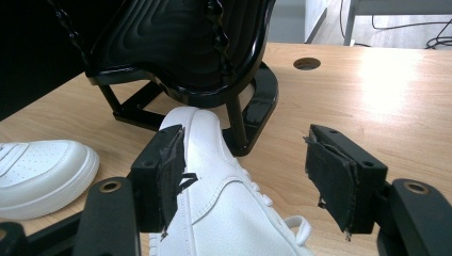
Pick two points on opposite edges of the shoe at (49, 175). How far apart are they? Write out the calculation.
Actual size ≈ 8.9 cm
Opposite edges: (49, 141), (49, 212)
Apparent size = 212 - 141 = 71 px
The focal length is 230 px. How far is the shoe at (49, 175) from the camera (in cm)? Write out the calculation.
Distance from the camera = focal length * actual size / apparent size = 230 * 8.9 / 71 = 28.8 cm
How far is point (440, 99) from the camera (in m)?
0.312
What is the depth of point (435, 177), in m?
0.237
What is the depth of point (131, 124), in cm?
40.0
